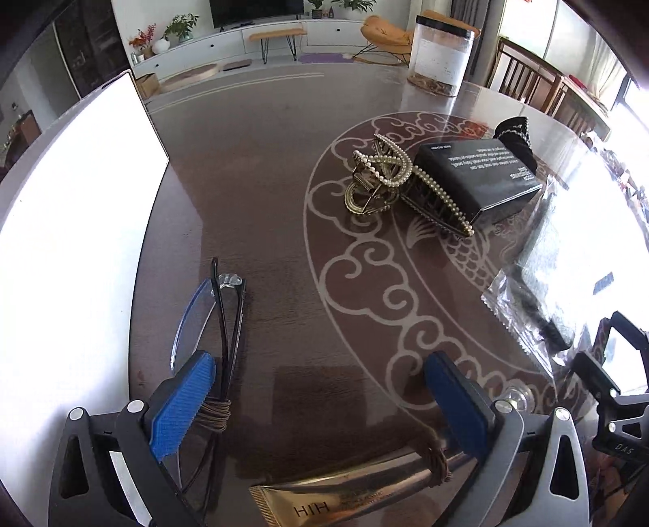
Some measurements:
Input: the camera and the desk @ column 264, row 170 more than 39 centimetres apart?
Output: No.
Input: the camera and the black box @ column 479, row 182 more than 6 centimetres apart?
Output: Yes.
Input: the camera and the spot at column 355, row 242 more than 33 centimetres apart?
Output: No.
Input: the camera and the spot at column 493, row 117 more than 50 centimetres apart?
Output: No.
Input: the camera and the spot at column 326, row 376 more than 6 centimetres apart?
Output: Yes.
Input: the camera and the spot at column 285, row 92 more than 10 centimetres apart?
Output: Yes.
